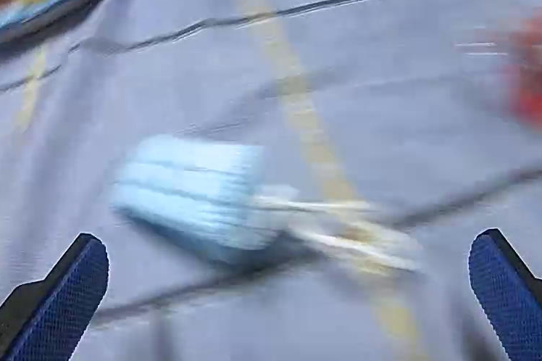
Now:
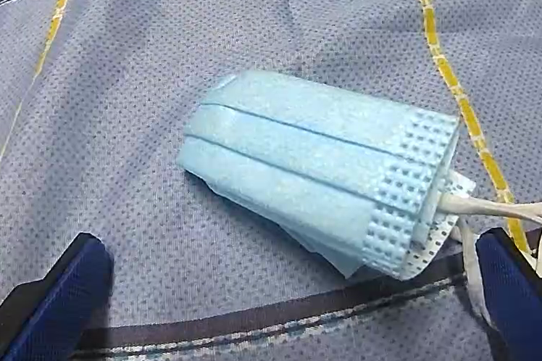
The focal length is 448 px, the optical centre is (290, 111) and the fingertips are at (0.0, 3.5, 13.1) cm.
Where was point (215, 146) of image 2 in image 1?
[136, 186]
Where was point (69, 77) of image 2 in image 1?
[39, 151]
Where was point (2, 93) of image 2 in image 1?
out of view
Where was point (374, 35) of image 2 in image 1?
[258, 100]
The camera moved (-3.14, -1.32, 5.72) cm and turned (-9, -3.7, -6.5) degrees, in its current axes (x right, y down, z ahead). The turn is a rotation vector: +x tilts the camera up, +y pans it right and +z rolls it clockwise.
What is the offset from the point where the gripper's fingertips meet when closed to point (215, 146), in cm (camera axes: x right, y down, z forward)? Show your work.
Match in image 1: (136, 186)
Lens distortion: too large to triangulate
Estimated depth ≈ 11.2 cm
Right of the camera = (x − centre x) × depth ÷ focal length = (215 − 290) × 11.2 ÷ 448 = -1.9 cm
Down from the camera = (y − centre y) × depth ÷ focal length = (146 − 111) × 11.2 ÷ 448 = 0.9 cm
From the fingertips = (right, down, depth) − fingertips = (-1.9, 0.9, 11.2) − (0.0, 3.5, 13.1) = (-1.9, -2.6, -1.9) cm
Between the fingers? no
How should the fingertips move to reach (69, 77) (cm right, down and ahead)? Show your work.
Match in image 1: (39, 151)
Lens distortion: too large to triangulate
Estimated depth ≈ 14.4 cm
Right of the camera ≈ -7.8 cm
Down from the camera ≈ -1.2 cm
From the fingertips = (right, down, depth) − fingertips = (-7.8, -1.2, 14.4) − (0.0, 3.5, 13.1) = (-7.8, -4.7, 1.3) cm
Between the fingers? no
